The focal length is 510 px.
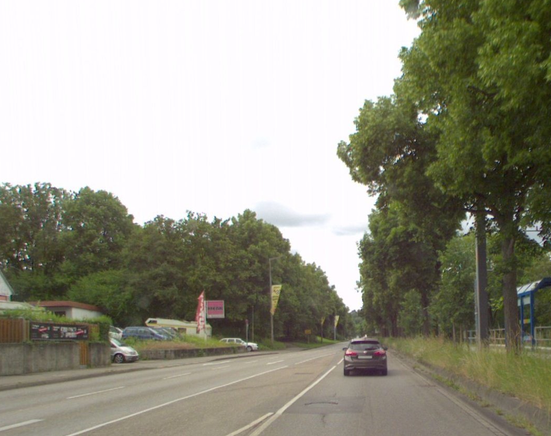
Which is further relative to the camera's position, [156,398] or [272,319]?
[272,319]

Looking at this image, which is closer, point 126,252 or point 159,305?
point 159,305

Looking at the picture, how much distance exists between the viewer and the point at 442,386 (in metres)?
13.6

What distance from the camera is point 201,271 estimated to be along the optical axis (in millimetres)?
60853

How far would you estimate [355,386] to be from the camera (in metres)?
14.8

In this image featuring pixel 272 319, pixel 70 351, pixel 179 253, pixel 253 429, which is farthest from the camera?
pixel 272 319

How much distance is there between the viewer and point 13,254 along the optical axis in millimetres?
70162

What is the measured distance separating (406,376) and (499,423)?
1113 cm

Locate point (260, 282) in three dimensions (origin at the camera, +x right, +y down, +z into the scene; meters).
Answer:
(-1.65, 8.12, 66.76)

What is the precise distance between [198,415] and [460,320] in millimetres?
17164

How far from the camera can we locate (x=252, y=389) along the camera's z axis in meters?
14.6

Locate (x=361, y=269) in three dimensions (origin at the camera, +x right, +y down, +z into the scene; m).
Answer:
(6.98, 3.93, 40.36)

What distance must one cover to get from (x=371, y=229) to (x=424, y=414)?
75.1ft

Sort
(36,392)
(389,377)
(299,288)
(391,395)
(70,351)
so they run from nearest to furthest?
(391,395) < (36,392) < (389,377) < (70,351) < (299,288)

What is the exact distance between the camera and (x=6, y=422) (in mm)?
10069

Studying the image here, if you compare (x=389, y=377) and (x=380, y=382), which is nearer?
(x=380, y=382)

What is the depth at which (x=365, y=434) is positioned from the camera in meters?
7.34

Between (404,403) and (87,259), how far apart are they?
6094 cm

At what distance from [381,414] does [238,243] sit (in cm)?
5675

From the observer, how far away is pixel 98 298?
60.8 meters

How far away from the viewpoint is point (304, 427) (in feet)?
26.6

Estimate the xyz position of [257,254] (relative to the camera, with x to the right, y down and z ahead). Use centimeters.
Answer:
(-190, 445, 6403)

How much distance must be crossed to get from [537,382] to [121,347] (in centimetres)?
2885
